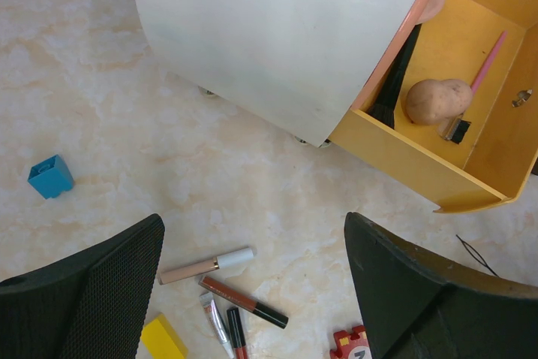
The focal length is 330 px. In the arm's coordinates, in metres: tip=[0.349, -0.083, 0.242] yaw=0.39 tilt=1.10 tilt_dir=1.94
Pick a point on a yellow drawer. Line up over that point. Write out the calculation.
Yellow drawer: pixel (467, 175)
Spot straight below the gripper: (243, 242)
Offset right in the image ≈ 0.145 m
Offset up in the image ≈ 0.038 m
Image right, in the arm's axes = (cos(yaw), sin(yaw)) = (cos(0.39), sin(0.39)) = (0.925, 0.380)
Image up, in the arm's axes = (-sin(yaw), cos(yaw)) = (-0.380, 0.925)
Move = offset right · image right + offset up · image up = 0.145 · (0.925, 0.380) + 0.038 · (-0.380, 0.925) = (0.120, 0.090) m
Goal = tip + move = (0.349, -0.083) + (0.120, 0.090) = (0.469, 0.007) m
Length of the move = √(0.120² + 0.090²) = 0.150 m
Lined up to begin with (within 0.02 m)? 0.150 ≥ 0.02, so no
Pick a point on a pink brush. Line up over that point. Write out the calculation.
Pink brush: pixel (488, 62)
Spot straight below the gripper: (243, 242)
Offset right in the image ≈ 0.229 m
Offset up in the image ≈ 0.164 m
Image right, in the arm's axes = (cos(yaw), sin(yaw)) = (cos(0.39), sin(0.39)) = (0.925, 0.380)
Image up, in the arm's axes = (-sin(yaw), cos(yaw)) = (-0.380, 0.925)
Move = offset right · image right + offset up · image up = 0.229 · (0.925, 0.380) + 0.164 · (-0.380, 0.925) = (0.150, 0.239) m
Goal = tip + move = (0.349, -0.083) + (0.150, 0.239) = (0.499, 0.156) m
Length of the move = √(0.150² + 0.239²) = 0.282 m
Lined up to begin with (within 0.02 m)? 0.282 ≥ 0.02, so no
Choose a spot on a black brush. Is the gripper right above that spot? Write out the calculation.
Black brush: pixel (382, 110)
Spot straight below the gripper: (243, 242)
Offset right in the image ≈ 0.117 m
Offset up in the image ≈ 0.109 m
Image right, in the arm's axes = (cos(yaw), sin(yaw)) = (cos(0.39), sin(0.39)) = (0.925, 0.380)
Image up, in the arm's axes = (-sin(yaw), cos(yaw)) = (-0.380, 0.925)
Move = offset right · image right + offset up · image up = 0.117 · (0.925, 0.380) + 0.109 · (-0.380, 0.925) = (0.067, 0.145) m
Goal = tip + move = (0.349, -0.083) + (0.067, 0.145) = (0.416, 0.062) m
Length of the move = √(0.067² + 0.145²) = 0.160 m
Lined up (within 0.02 m)? 0.160 ≥ 0.02, so no
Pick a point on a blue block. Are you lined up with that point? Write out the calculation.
Blue block: pixel (50, 179)
Spot straight below the gripper: (243, 242)
Offset right in the image ≈ -0.207 m
Offset up in the image ≈ 0.062 m
Image right, in the arm's axes = (cos(yaw), sin(yaw)) = (cos(0.39), sin(0.39)) = (0.925, 0.380)
Image up, in the arm's axes = (-sin(yaw), cos(yaw)) = (-0.380, 0.925)
Move = offset right · image right + offset up · image up = -0.207 · (0.925, 0.380) + 0.062 · (-0.380, 0.925) = (-0.215, -0.021) m
Goal = tip + move = (0.349, -0.083) + (-0.215, -0.021) = (0.134, -0.104) m
Length of the move = √((-0.215)² + (-0.021)²) = 0.216 m
Lined up (within 0.02 m)? 0.216 ≥ 0.02, so no
